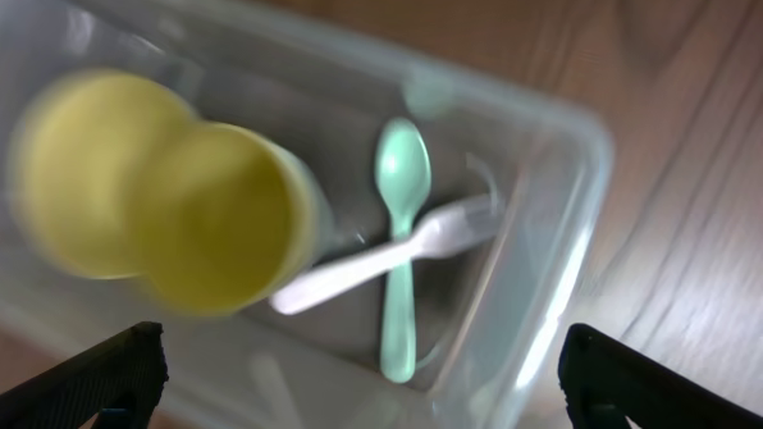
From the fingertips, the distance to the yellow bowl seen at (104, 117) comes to 9.8 in.
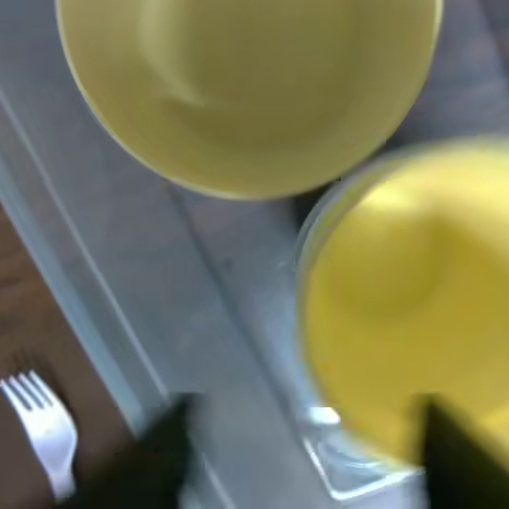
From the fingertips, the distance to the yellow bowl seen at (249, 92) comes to 5.5 in.
